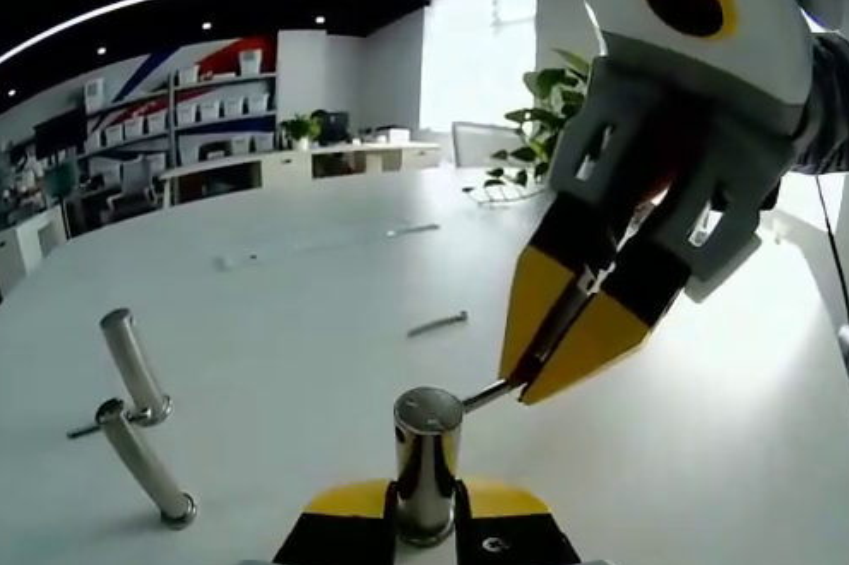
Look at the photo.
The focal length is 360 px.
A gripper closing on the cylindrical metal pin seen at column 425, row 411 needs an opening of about 0.02 m.
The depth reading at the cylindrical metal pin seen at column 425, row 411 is 0.10 m.
